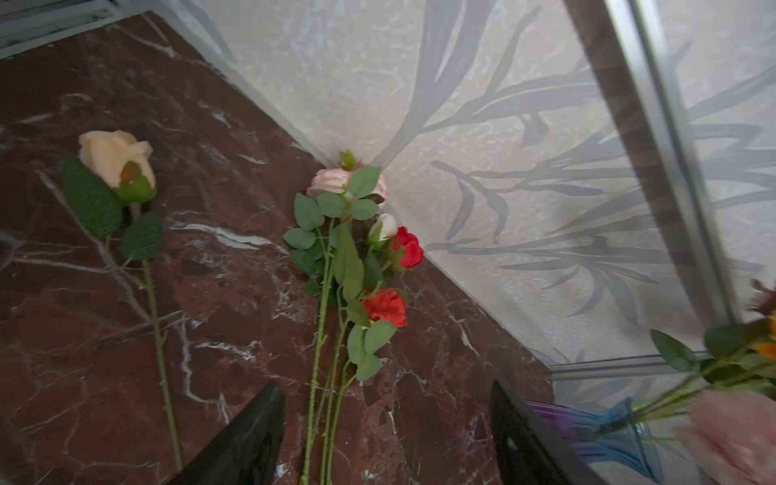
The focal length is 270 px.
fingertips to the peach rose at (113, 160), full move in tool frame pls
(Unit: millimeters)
226 to the left, 43 up, 174 forward

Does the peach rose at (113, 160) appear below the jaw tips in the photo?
no

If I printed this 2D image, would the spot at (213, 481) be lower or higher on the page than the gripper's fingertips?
lower

